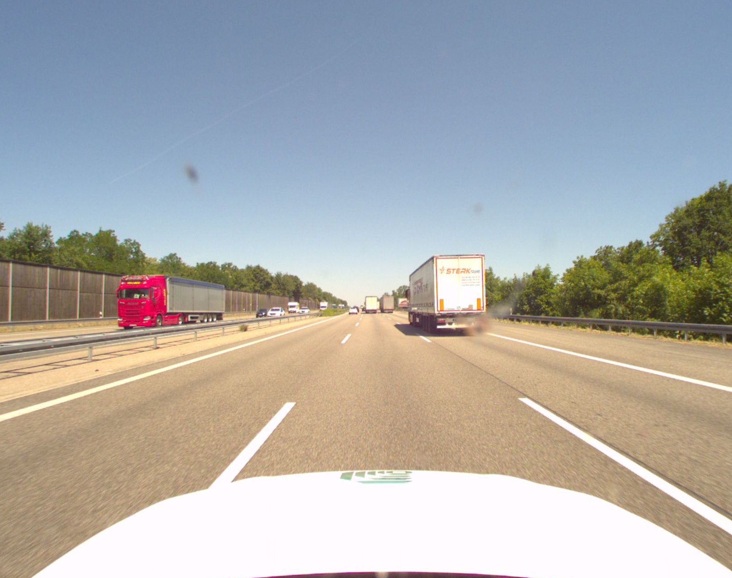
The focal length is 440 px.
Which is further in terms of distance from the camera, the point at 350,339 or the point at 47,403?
the point at 350,339

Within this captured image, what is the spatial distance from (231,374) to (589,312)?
95.6ft

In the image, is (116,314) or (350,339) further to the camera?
(116,314)

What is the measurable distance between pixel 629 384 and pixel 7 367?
1454 cm

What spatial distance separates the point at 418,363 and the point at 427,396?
427cm

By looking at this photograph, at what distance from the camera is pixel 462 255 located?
2108 cm

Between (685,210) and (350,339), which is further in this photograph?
(685,210)

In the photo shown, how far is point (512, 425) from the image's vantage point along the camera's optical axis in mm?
5407

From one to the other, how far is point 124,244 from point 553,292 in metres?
57.4

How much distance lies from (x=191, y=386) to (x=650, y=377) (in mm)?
9275

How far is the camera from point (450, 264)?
68.9ft

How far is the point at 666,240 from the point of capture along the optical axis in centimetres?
6023

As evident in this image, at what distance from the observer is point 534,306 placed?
44.5 meters

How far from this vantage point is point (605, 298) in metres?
34.1

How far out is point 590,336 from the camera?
20912 mm

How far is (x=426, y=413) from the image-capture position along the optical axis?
6.18m

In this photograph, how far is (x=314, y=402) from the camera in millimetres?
7028

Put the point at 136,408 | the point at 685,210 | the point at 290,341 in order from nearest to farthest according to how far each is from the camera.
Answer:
the point at 136,408 → the point at 290,341 → the point at 685,210

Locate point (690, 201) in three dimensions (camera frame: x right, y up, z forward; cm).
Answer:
(4346, 1151, 5922)

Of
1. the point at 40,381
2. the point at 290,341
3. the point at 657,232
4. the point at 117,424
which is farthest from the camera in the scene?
the point at 657,232

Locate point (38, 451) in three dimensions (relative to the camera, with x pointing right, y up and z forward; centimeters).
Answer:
(-351, -173, 473)

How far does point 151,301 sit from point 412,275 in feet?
64.4

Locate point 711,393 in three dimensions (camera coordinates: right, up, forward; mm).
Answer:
(5790, -1726, 7289)
